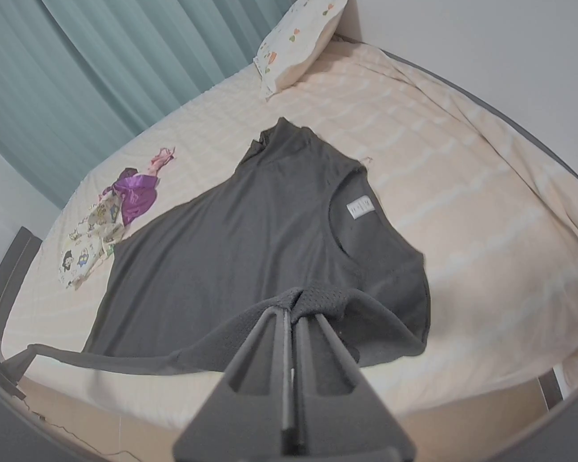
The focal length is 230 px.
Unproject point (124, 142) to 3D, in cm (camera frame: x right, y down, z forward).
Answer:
(-138.7, -68.3, 156.6)

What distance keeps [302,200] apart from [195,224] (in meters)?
0.22

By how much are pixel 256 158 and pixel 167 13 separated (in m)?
1.48

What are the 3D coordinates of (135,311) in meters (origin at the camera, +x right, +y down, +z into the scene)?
(-0.279, 0.158, 0.375)

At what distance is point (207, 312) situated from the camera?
31.5 centimetres

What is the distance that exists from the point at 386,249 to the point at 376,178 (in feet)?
0.39

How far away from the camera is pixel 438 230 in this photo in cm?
23.8

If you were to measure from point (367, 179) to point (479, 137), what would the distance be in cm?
18.9

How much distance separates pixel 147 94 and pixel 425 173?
6.141ft

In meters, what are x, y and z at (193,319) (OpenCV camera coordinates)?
(-0.136, 0.132, 0.318)

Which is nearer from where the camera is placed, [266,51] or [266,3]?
[266,51]

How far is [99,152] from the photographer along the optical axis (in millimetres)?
1573

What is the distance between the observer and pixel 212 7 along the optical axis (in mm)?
984

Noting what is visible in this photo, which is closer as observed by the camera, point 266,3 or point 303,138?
point 303,138

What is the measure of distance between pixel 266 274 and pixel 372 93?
17.50 inches

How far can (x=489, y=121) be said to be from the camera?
238 millimetres

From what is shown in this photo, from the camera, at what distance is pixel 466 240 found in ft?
0.71

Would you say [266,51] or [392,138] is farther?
[266,51]

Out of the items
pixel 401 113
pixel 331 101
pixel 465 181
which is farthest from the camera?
pixel 331 101

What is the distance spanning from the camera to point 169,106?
1460 millimetres

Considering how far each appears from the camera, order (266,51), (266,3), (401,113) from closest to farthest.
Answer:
(401,113)
(266,51)
(266,3)

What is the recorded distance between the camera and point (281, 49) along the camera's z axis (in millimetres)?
578

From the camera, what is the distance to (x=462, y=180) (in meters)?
0.25
